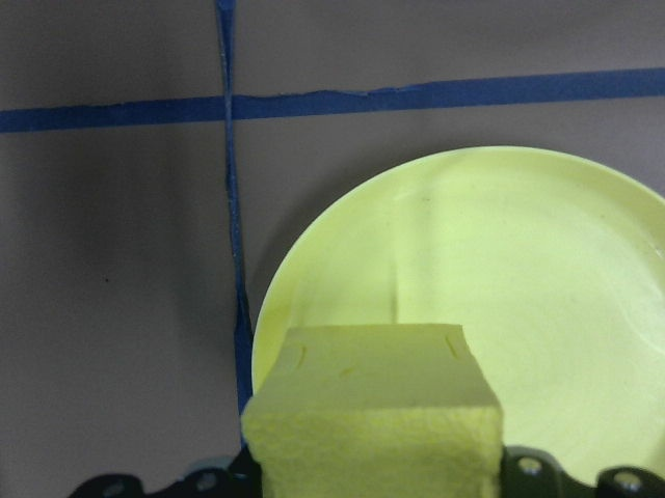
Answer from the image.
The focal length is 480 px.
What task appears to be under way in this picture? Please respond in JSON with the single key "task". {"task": "moving a yellow block onto or off a yellow plate"}
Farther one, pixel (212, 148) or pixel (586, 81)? pixel (212, 148)
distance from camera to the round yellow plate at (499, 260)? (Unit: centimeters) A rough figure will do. approximately 20 cm
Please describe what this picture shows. A yellow, foam-like block is positioned between the dark jaws of a gripper, beside and partly over a round yellow plate on a grey surface marked with strips of blue tape.
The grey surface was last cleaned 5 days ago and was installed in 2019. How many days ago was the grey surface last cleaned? The grey surface was last cleaned 5 days ago.
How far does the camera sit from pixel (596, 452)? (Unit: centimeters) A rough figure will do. approximately 21 cm
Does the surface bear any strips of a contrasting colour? Yes, it does.
